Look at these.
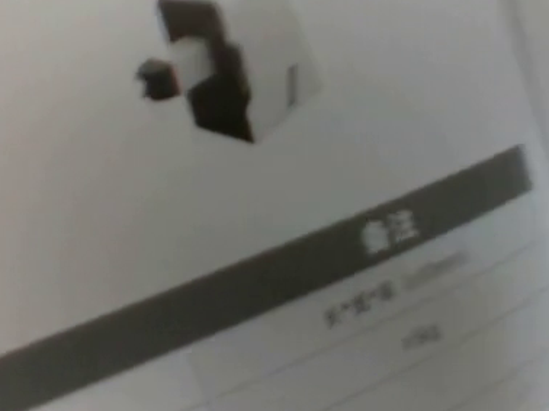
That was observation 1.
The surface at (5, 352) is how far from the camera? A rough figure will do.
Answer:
Approximately 0.12 metres.
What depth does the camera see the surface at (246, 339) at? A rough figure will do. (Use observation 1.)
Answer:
Looks like 0.14 metres.
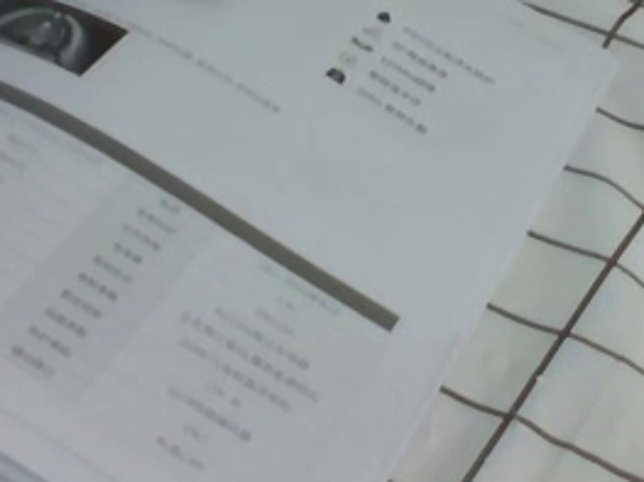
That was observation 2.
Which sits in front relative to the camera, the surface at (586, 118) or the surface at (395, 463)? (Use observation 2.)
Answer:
The surface at (395, 463) is the nearer one.
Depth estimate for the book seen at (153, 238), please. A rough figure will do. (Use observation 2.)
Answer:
Around 0.42 metres.
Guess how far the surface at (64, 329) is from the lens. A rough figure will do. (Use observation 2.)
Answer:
Looks like 0.39 metres.
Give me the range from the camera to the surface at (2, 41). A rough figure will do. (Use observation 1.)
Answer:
It's roughly 0.13 metres from the lens.
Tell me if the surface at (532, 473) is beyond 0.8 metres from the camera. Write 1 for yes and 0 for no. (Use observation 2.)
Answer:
0
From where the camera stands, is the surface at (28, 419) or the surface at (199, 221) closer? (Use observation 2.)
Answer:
The surface at (28, 419) is the nearer one.
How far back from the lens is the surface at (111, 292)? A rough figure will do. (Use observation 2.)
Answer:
Roughly 0.40 metres.
